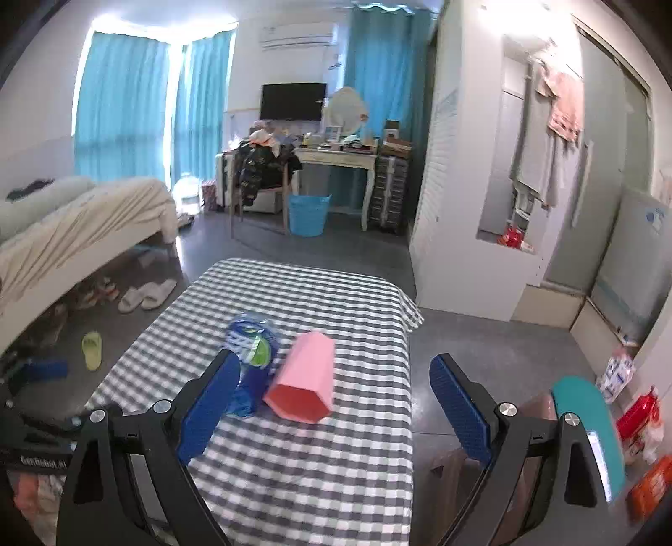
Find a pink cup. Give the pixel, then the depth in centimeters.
(x=305, y=378), 23 centimetres
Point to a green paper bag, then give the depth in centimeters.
No green paper bag visible.
